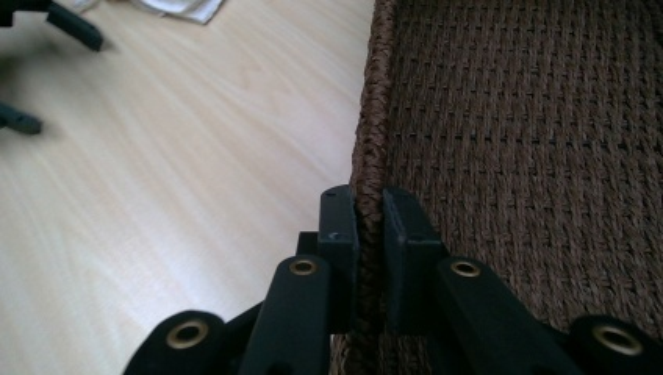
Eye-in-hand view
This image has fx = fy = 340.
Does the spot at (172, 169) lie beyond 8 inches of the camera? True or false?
True.
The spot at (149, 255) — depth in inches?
Approx. 8.6 inches.
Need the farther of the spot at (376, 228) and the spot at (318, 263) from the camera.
The spot at (376, 228).
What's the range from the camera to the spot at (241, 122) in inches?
Approx. 10.5 inches.
